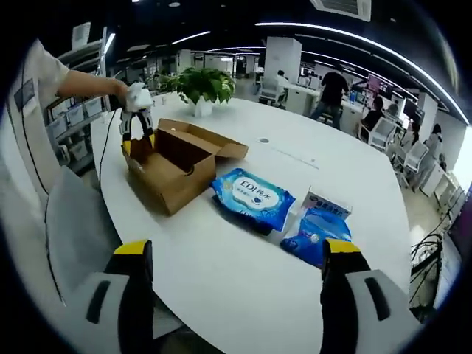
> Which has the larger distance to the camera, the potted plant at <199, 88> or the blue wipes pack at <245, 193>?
The potted plant.
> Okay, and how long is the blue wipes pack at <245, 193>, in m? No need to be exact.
0.17 metres.
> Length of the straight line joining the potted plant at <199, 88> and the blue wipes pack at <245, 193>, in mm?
645 millimetres.
